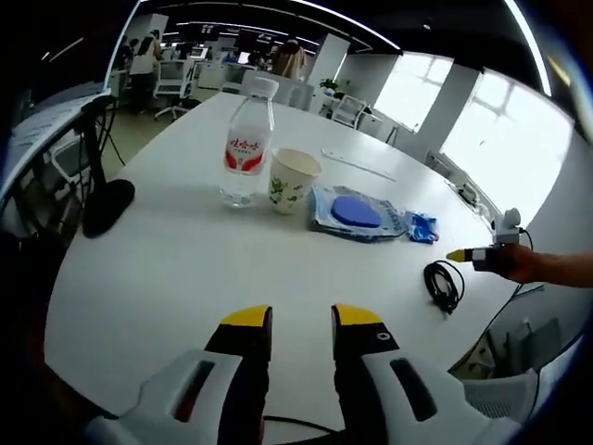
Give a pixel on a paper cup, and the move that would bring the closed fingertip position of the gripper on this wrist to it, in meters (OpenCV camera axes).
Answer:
[293,180], offset (-0.009, -0.102, 0.123)

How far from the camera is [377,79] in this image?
12.200 feet

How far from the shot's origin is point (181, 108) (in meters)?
2.09

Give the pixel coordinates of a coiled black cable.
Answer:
(444, 282)

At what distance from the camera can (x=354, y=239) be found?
1.013 ft

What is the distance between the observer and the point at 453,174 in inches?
80.86

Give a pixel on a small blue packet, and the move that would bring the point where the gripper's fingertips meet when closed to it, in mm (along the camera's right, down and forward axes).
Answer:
[422, 226], offset (301, -36, 299)

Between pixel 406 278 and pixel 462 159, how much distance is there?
282.7cm

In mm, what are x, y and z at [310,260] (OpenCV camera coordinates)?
(11, 51, 248)

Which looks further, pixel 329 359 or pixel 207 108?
pixel 207 108

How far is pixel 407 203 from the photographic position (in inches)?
20.48

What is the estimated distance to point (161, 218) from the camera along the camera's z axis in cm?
20.5

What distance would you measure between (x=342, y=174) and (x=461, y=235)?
1.765ft

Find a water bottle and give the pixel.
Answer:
[248,144]

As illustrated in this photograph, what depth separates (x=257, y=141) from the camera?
203mm

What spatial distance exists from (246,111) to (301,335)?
0.794 ft

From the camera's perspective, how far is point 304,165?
0.910ft

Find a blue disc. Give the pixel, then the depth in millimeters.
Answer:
[355, 212], 342 millimeters

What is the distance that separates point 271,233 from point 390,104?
4.48m

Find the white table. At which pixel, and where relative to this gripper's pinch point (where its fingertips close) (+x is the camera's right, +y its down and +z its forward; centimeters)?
(167,250), offset (-15.0, -1.7, 5.6)

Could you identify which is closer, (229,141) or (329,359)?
(329,359)

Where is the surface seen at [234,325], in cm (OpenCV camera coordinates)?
(-3.3, 5.2, 8.2)

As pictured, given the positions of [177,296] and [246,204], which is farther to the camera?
[246,204]
